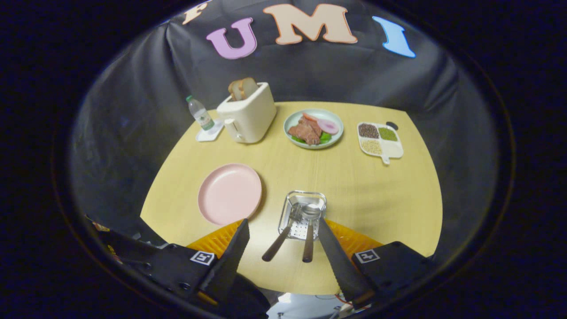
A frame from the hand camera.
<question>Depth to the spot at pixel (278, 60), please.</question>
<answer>0.501 m.</answer>
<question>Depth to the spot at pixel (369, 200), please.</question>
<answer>0.325 m.</answer>
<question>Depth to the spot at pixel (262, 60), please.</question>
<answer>0.514 m.</answer>
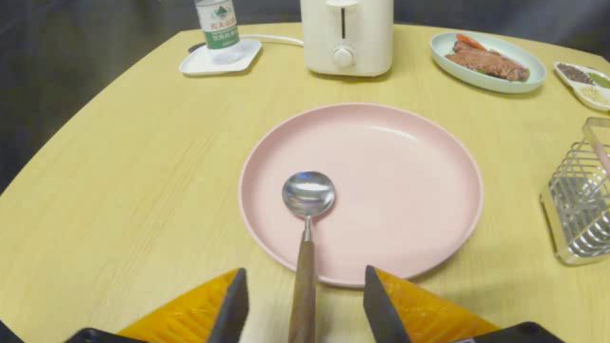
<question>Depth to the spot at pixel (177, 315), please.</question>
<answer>0.100 m.</answer>
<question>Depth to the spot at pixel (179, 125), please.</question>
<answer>0.392 m.</answer>
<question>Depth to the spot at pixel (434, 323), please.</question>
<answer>0.092 m.</answer>
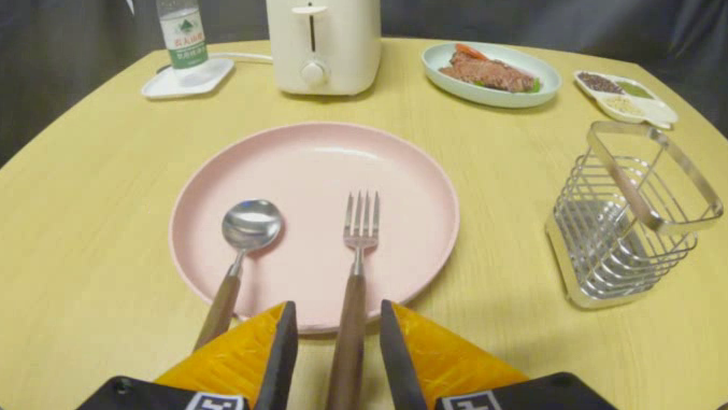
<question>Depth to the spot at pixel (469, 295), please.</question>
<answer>0.226 m.</answer>
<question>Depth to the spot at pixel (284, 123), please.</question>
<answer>0.393 m.</answer>
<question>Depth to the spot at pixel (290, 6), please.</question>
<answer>0.330 m.</answer>
